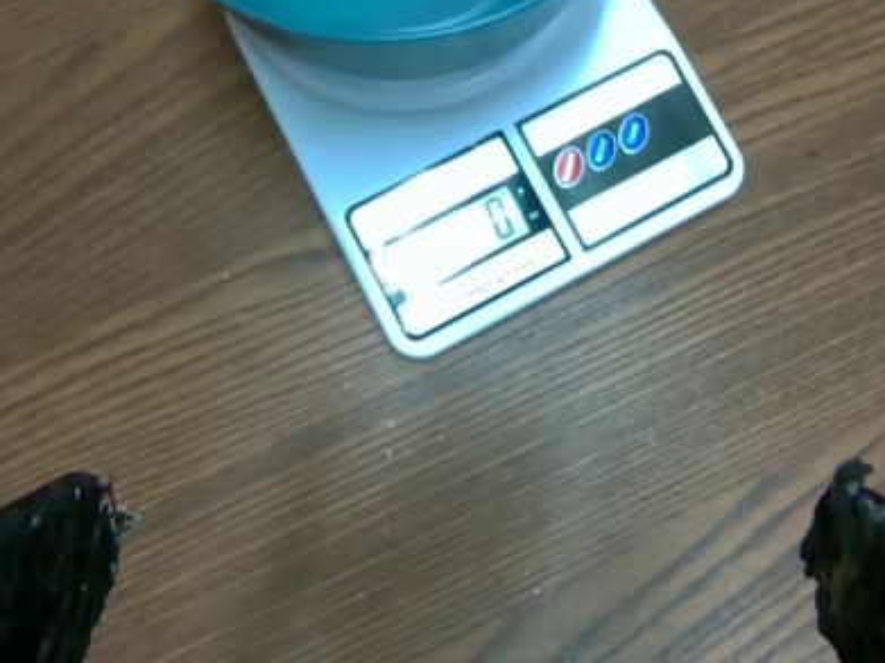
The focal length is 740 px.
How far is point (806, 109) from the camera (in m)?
0.303
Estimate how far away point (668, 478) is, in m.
0.272
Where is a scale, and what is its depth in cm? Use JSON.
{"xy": [499, 173], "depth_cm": 27.7}
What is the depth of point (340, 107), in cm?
28.0
